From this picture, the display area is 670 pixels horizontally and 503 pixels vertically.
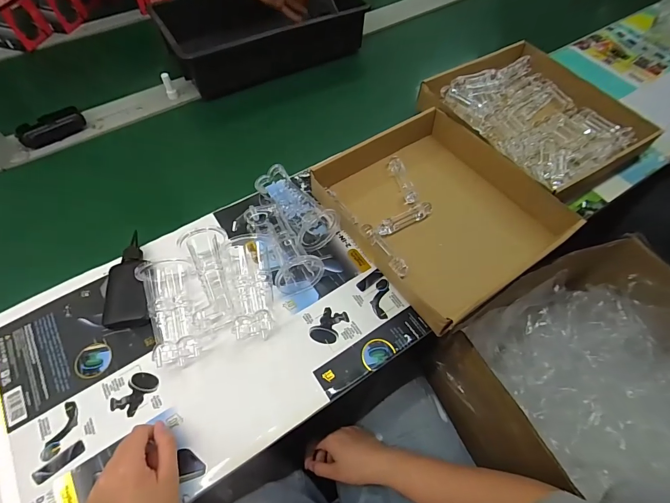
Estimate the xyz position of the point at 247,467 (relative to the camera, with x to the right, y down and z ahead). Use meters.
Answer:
(-0.122, 0.299, 0.496)

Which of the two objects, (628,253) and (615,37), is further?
(615,37)

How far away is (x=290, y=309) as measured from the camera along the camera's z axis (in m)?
0.485

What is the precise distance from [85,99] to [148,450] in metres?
0.957

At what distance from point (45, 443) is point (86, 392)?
0.195ft

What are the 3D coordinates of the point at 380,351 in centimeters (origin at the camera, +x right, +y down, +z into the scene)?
(5.9, 12.8, 45.7)

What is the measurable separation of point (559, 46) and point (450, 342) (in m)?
0.768

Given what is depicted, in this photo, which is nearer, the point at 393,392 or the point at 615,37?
the point at 393,392

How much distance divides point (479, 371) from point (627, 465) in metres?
0.237

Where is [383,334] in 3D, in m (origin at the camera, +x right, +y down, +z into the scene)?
(0.064, 0.109, 0.468)

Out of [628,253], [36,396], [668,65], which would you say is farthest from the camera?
[668,65]

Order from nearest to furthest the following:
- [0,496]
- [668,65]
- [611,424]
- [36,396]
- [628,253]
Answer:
1. [0,496]
2. [36,396]
3. [611,424]
4. [628,253]
5. [668,65]

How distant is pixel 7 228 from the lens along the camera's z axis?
2.208 feet

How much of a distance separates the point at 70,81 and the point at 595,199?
120.6 centimetres

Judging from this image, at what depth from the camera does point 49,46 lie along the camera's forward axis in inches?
33.62

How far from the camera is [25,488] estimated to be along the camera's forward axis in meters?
0.376

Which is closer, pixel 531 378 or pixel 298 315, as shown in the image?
pixel 298 315

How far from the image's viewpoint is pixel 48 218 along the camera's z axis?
2.371ft

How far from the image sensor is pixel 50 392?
42.9 centimetres

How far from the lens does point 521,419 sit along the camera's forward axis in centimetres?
51.0

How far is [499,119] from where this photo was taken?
67.4 centimetres

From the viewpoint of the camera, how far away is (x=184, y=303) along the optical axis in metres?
0.454

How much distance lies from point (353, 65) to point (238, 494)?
83.0cm
